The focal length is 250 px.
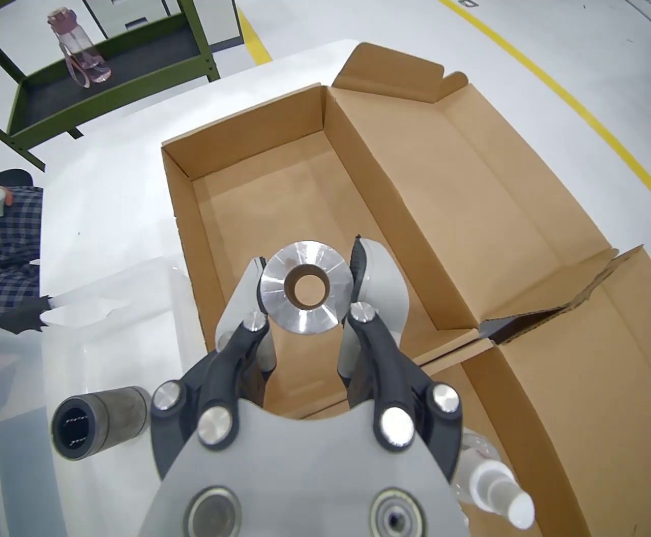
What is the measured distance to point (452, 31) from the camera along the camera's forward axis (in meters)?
1.402

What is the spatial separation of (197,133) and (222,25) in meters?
1.784

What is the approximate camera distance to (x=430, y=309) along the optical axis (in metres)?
0.248

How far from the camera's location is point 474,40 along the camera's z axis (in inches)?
53.76

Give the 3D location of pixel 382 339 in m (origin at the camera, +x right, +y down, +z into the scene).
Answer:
(0.022, 0.027, 0.080)

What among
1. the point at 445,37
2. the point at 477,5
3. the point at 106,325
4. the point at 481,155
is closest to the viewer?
the point at 106,325

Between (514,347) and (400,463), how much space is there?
7.63 inches

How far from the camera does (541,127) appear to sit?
1.084 metres

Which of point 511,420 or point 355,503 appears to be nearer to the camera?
point 355,503

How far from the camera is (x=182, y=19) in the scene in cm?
79.8

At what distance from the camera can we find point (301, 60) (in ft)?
1.351

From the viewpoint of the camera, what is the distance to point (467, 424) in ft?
0.720

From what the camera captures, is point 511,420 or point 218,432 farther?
point 511,420

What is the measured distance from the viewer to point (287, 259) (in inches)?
4.46

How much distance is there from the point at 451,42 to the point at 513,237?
1.795 meters

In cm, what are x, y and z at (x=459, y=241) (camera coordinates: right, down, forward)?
(13.6, -1.6, 22.3)

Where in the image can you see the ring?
[304, 257]

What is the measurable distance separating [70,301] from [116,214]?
186 millimetres
